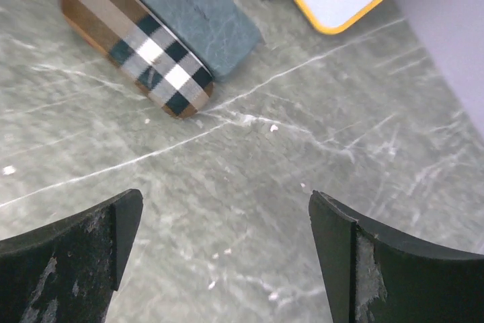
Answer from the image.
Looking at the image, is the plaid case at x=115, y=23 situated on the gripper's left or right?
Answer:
Left
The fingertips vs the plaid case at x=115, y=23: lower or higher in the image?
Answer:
Lower
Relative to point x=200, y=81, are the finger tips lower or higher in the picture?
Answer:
Lower
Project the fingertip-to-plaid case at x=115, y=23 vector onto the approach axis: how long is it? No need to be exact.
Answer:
About 7 in
